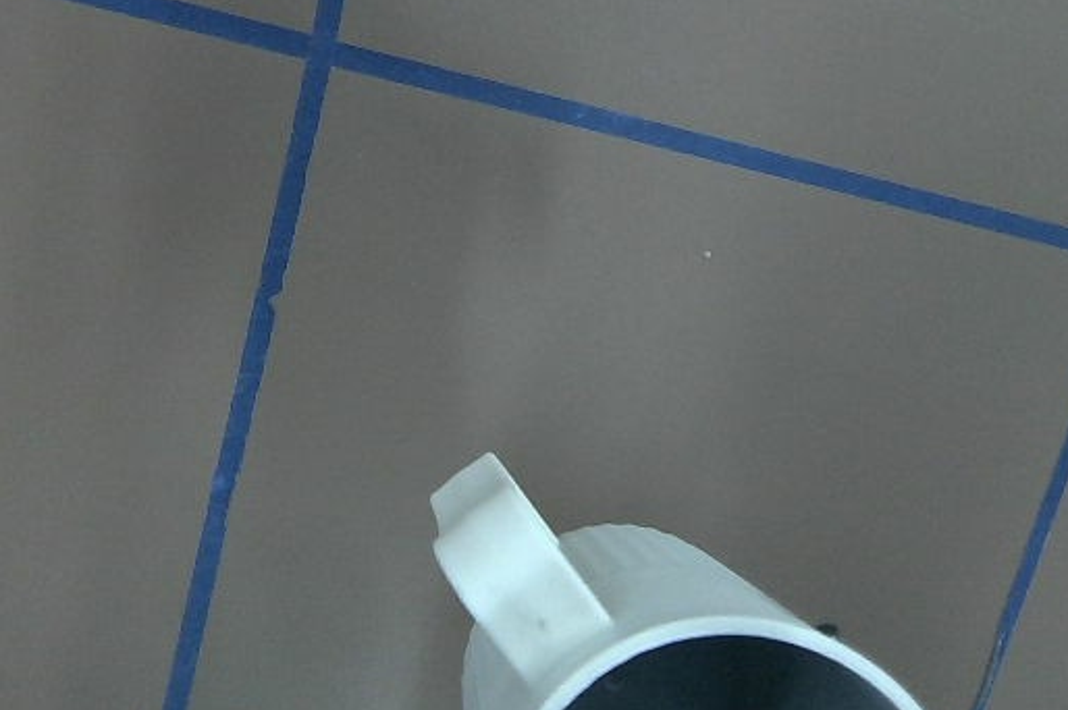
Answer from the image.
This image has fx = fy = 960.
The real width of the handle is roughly 0.022 m.
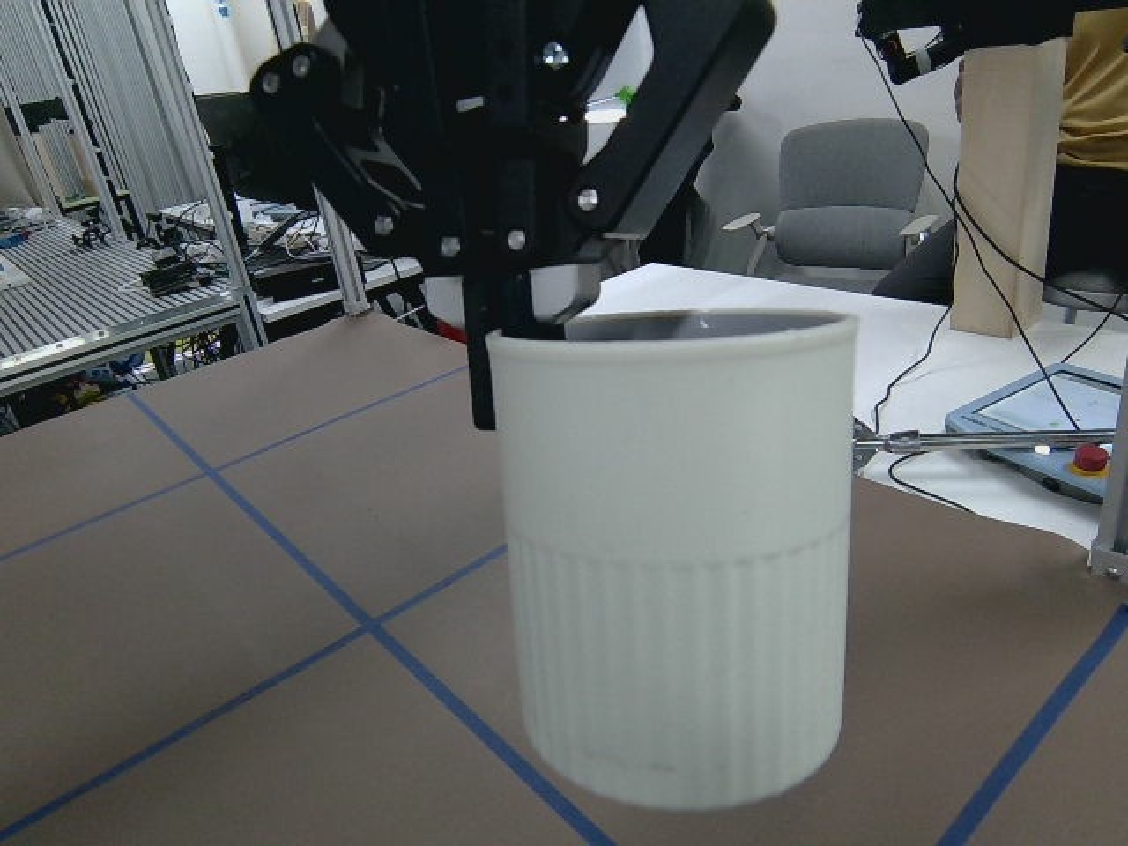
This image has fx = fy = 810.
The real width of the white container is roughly 0.074 m.
